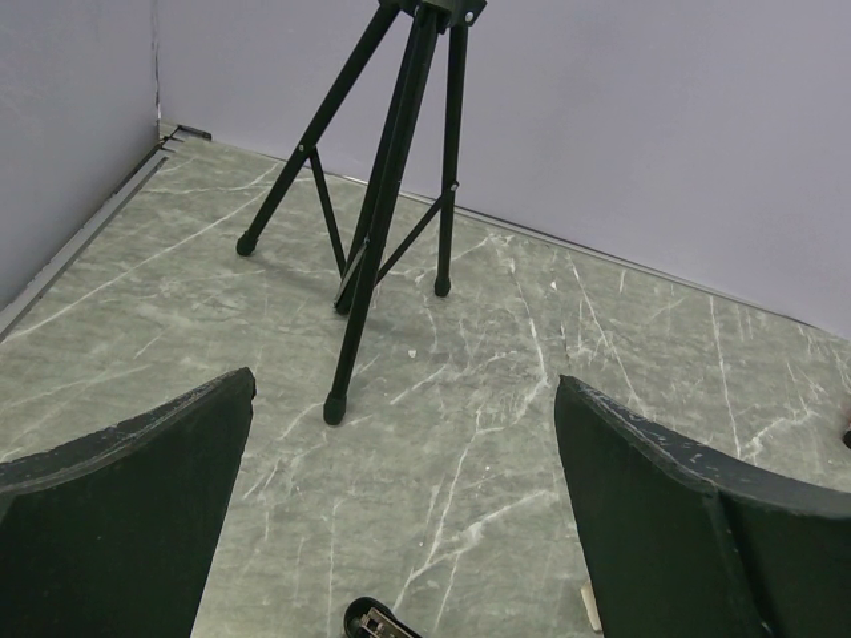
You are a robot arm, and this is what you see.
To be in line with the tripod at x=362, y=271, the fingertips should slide 1.6 inches to the left.
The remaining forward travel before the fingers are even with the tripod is 7.5 inches.
